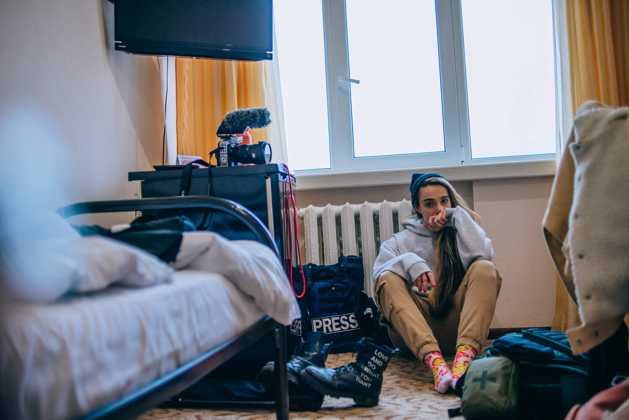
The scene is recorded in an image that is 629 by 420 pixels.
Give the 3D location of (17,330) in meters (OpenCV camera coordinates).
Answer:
(-0.27, 0.11, 0.41)

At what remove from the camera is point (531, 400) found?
121 cm

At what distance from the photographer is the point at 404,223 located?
7.41 feet

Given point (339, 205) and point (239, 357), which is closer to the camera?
point (239, 357)

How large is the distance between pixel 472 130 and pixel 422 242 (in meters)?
0.89

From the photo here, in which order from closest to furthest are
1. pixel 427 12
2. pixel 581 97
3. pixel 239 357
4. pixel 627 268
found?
pixel 627 268 < pixel 239 357 < pixel 581 97 < pixel 427 12

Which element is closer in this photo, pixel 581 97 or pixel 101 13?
pixel 101 13

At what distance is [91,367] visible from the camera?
0.46m

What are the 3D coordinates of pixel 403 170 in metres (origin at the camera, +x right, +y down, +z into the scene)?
(0.49, -0.22, 2.53)

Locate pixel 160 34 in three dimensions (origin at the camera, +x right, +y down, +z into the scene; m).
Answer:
(-0.64, -0.73, 1.90)

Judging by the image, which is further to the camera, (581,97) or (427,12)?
(427,12)

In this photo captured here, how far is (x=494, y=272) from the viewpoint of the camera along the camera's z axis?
5.92 ft

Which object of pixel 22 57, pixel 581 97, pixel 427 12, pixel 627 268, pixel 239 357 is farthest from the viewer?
pixel 427 12

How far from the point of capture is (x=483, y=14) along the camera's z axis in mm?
2637

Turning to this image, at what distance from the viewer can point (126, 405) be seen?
1.70ft

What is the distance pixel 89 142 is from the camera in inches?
64.6

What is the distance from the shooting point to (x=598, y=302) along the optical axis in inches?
32.0

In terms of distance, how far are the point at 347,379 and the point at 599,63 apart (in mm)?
1969

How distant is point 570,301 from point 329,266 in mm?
1174

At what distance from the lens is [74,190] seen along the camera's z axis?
1.53 m

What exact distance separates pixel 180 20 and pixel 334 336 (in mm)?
1554

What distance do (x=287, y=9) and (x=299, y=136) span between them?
2.43 feet

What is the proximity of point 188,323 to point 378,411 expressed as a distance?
3.14 feet
